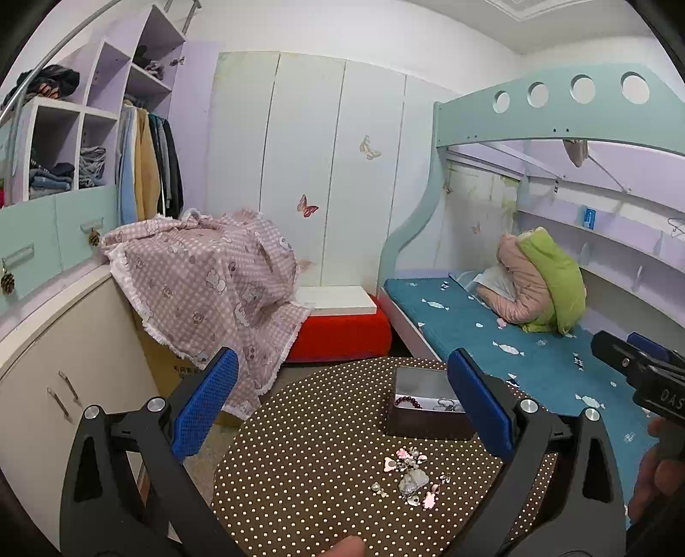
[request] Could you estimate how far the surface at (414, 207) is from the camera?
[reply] 160 centimetres
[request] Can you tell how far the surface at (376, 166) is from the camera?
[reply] 146 centimetres
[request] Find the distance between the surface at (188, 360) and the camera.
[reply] 85 centimetres
